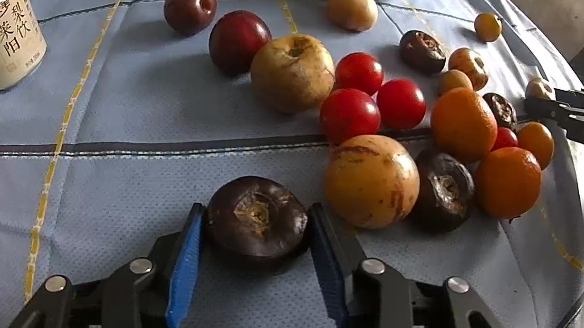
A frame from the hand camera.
The estimated width of the large brown fruit at (293,70) is 4.6 centimeters.
In camera coordinates, the large brown fruit at (293,70) has a depth of 14.4 centimeters.
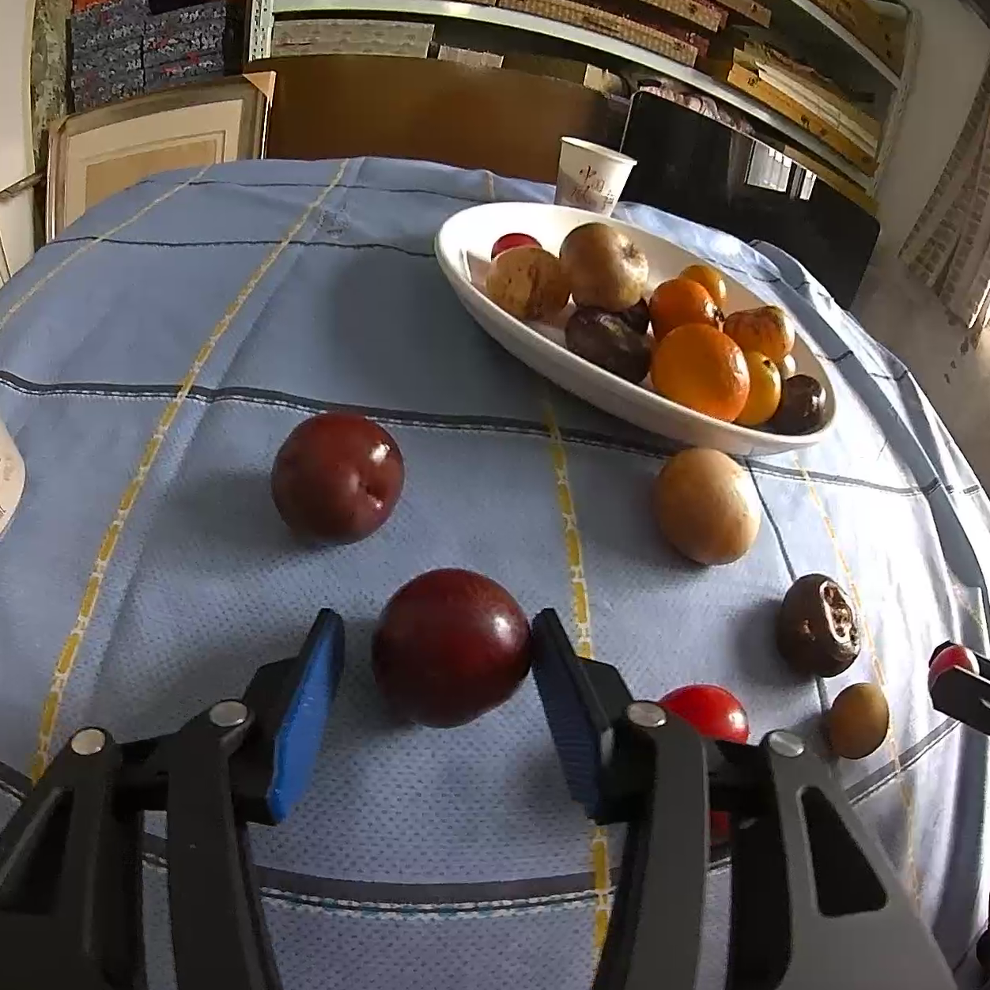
The estimated width of the small red fruit at (453,636) is 3.8 centimeters.
In camera coordinates, the small red fruit at (453,636) has a depth of 10.3 centimeters.
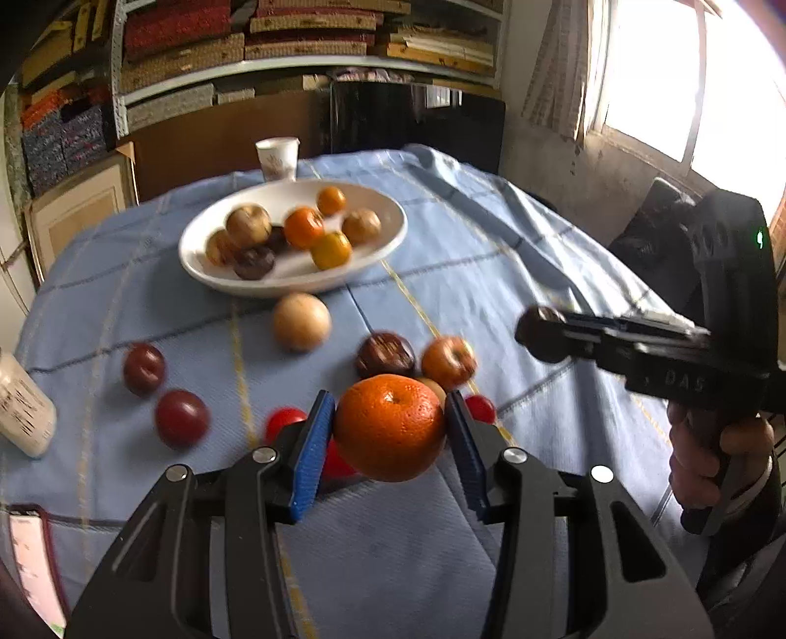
The estimated width of the small orange at (388,424) is 4.2 centimeters.
In camera coordinates, the white plate at (276,205) has a depth of 37.9 centimeters.
